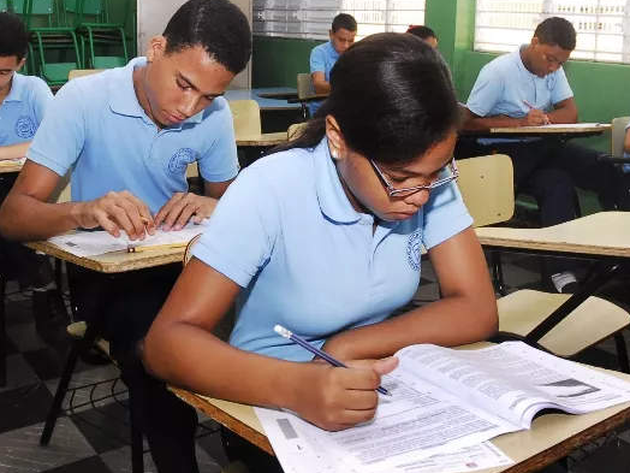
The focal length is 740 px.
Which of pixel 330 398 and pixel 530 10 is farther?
pixel 530 10

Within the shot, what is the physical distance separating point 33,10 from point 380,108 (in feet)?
23.9

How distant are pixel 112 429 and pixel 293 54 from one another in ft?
17.8

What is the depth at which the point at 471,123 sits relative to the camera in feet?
12.7

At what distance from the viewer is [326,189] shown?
1.14m

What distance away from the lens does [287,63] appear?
7.29 m

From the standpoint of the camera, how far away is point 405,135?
40.2 inches

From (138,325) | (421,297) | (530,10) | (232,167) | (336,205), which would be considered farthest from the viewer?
(530,10)

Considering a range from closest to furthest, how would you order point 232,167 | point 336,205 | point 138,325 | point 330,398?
point 330,398 < point 336,205 < point 138,325 < point 232,167

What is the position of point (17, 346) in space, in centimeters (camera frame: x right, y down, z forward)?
(-117, 43, 293)

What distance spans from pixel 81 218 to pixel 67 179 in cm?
54

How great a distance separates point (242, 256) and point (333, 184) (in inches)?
7.6

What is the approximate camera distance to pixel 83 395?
8.26ft

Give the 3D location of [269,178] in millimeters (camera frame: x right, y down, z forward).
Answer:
(-68, -87, 1126)

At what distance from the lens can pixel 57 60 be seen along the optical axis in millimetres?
7863

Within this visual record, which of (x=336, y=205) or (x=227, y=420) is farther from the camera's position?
(x=336, y=205)

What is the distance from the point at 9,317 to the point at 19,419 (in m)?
0.99

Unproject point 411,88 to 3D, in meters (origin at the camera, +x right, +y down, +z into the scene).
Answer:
(0.13, -0.20, 1.01)

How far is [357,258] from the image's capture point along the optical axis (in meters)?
1.16

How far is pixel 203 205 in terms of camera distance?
1.89 m

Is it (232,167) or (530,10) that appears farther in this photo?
(530,10)

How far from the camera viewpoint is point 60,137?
1.88 meters

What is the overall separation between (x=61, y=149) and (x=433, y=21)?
396 centimetres
